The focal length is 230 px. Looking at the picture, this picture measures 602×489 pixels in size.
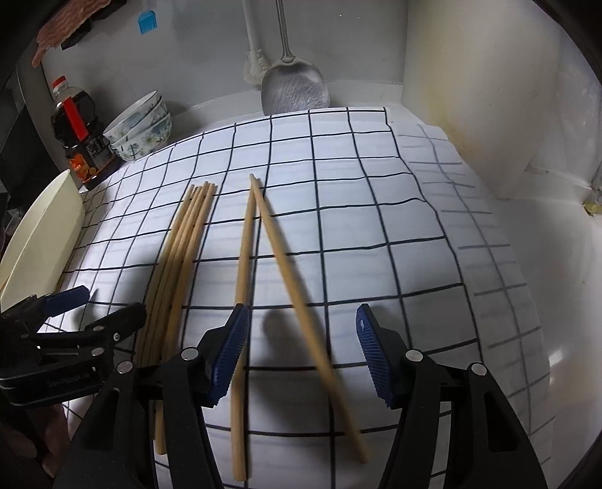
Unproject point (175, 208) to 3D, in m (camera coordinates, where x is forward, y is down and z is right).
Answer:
(0.210, -0.050, -0.131)

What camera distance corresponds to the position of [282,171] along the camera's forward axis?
0.718 feet

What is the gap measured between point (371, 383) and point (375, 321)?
39 mm

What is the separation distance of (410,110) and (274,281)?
367 mm

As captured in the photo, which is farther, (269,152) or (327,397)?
(269,152)

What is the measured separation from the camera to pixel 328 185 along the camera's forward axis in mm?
197

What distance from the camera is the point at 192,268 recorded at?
0.164m

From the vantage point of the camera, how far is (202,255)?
0.558 feet

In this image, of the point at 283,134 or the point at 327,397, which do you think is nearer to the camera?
the point at 327,397

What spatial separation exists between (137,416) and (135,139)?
362mm

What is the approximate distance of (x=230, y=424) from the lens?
101 millimetres

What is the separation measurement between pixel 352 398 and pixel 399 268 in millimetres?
86

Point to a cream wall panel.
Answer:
(489,94)

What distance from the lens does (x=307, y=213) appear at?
0.181 m

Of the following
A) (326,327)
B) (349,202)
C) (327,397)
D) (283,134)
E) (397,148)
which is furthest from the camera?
(283,134)

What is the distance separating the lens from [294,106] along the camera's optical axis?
0.256 metres

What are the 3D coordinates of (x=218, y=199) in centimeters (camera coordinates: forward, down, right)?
(20.8, -5.5, -8.0)

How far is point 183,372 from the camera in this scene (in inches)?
2.50
